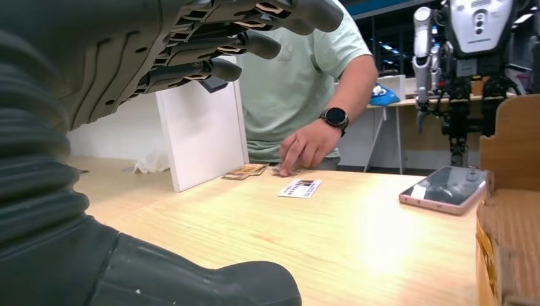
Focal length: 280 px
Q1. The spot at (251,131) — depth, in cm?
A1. 95.4 cm

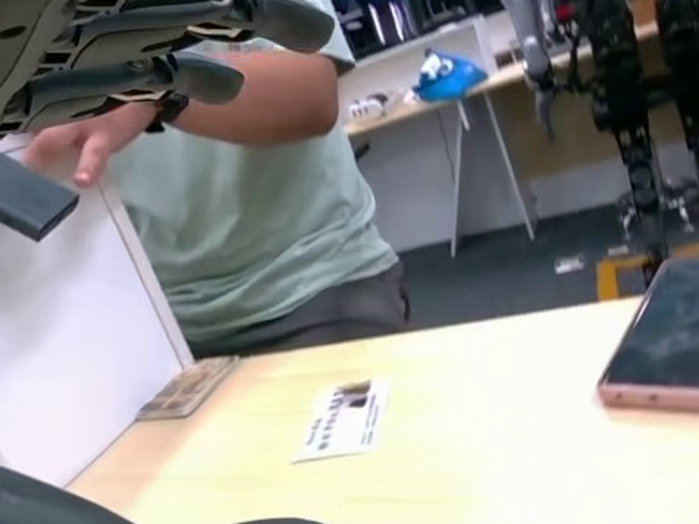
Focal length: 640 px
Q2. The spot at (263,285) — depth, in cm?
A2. 85.4 cm

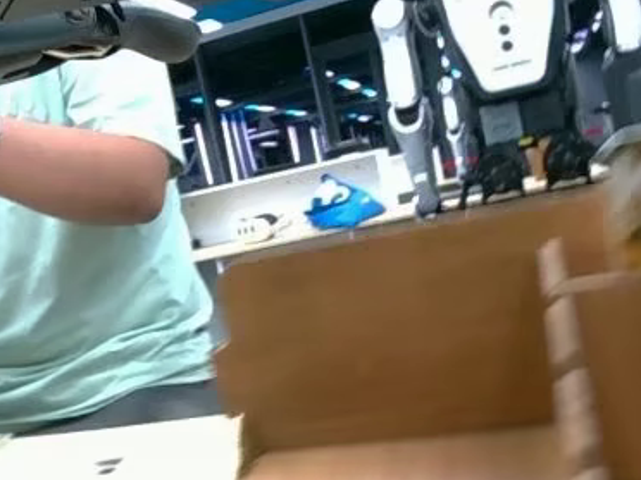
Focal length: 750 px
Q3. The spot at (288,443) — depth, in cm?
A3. 23.3 cm

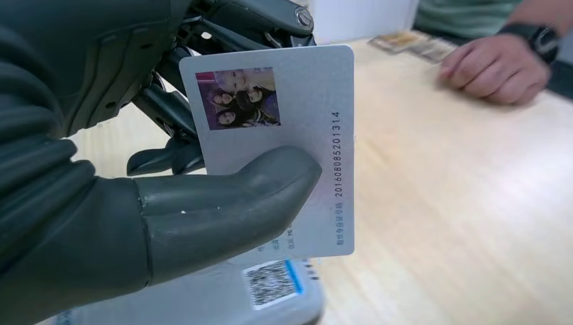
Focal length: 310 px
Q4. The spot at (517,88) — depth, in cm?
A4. 36.0 cm

